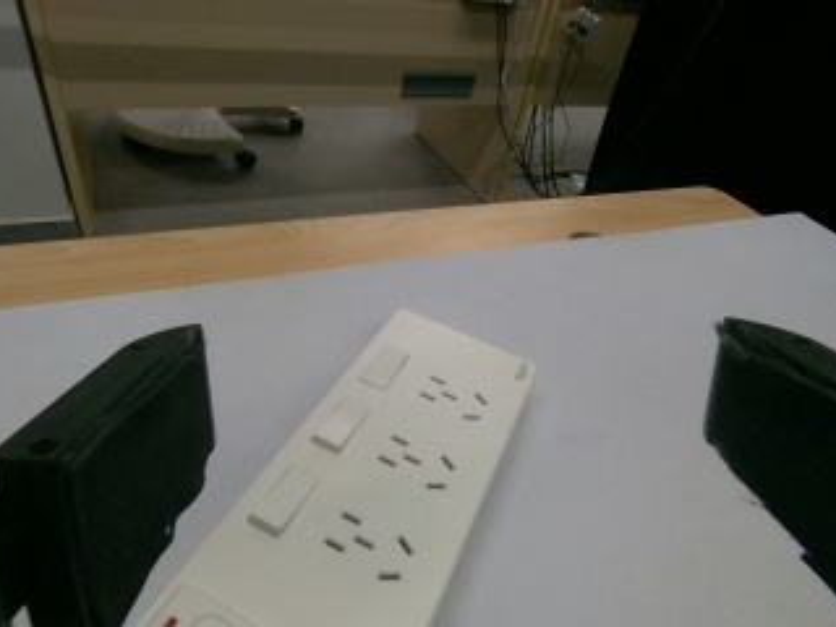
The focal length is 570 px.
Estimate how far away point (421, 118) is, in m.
2.217
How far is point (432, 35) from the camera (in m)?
1.454
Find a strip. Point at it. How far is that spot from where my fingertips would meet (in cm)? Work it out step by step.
Where the fingertips would meet: pixel (448, 351), depth: about 11.4 cm
Strip: pixel (380, 471), depth: about 24.0 cm
Forward = object depth - fingertip depth = 24.0 - 11.4 = 12.6 cm
Right of the fingertips: about -1.8 cm
Down from the fingertips: about 5.9 cm
Total distance = sqrt(forward^2 + right^2 + down^2) = sqrt(12.6^2 + (-1.8)^2 + 5.9^2) = 14.0 cm
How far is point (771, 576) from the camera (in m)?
0.256
